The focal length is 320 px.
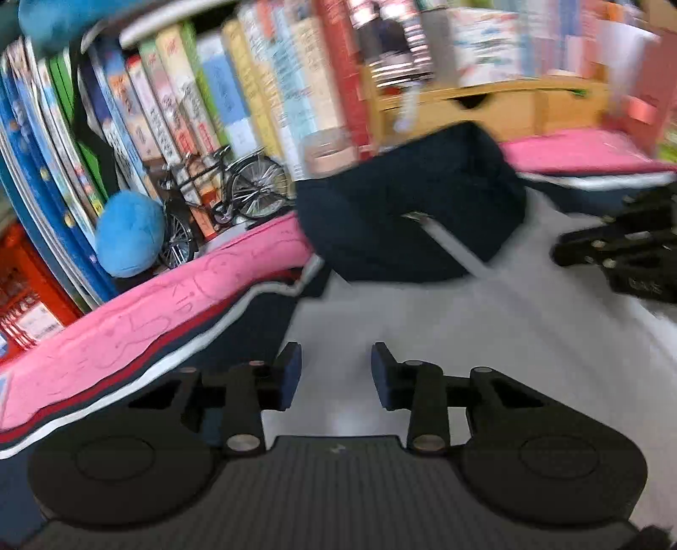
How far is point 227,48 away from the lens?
9.20 inches

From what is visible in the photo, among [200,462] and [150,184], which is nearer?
[200,462]

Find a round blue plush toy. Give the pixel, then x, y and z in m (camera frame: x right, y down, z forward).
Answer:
[127, 237], at (-0.174, -0.030, 0.222)

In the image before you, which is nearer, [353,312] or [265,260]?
[353,312]

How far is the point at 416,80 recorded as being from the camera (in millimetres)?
284

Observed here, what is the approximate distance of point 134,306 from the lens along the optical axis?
0.23 m

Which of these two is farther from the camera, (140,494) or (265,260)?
(265,260)

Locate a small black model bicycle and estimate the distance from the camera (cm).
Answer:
[229, 195], 30.0 cm

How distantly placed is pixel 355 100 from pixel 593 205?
0.25 meters

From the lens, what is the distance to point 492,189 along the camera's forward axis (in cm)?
24.6

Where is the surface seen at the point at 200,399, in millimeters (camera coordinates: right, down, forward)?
(-41, 37, 84)

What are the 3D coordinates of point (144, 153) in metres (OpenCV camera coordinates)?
(-0.180, -0.113, 0.241)

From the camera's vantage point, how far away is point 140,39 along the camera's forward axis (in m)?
0.18

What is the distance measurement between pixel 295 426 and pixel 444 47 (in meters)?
0.38

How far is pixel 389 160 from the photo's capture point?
10.25 inches

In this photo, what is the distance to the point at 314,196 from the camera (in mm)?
217

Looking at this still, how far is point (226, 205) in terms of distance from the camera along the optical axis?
301mm

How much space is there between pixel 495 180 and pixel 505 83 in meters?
0.17

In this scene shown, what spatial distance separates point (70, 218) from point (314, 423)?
0.28 m
